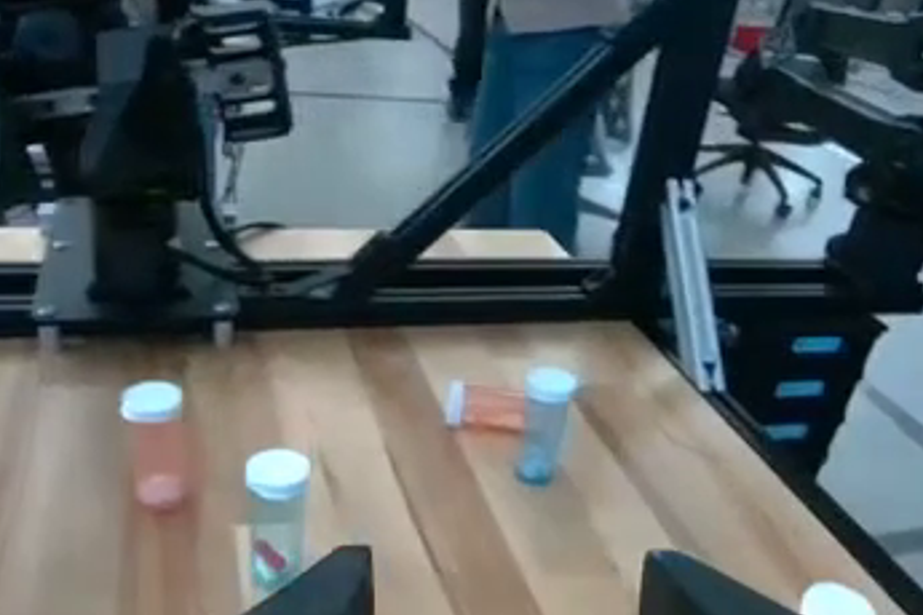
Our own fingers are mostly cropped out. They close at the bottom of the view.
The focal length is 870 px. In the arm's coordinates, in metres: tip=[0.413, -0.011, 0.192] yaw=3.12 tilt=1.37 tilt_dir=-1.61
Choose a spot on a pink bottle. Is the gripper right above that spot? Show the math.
Pink bottle: at (151, 447)
Where the gripper would land: below the image
Gap right in the image ≈ -0.136 m
Gap up in the image ≈ 0.258 m
Image right, in the arm's axes = (cos(yaw), sin(yaw)) = (cos(3.12), sin(3.12)) = (-1.000, 0.022)
Image up, in the arm's axes = (-sin(yaw), cos(yaw)) = (-0.022, -1.000)
Move = gap right × image right + gap up × image up = -0.136 × (-1.000, 0.022) + 0.258 × (-0.022, -1.000) = (0.130, -0.261) m
New position = tip + move = (0.413, -0.011) + (0.130, -0.261) = (0.543, -0.272) m
Length of the move = √(0.130² + (-0.261)²) = 0.292 m
Lined up (within 0.02 m)? 0.292 ≥ 0.02, so no
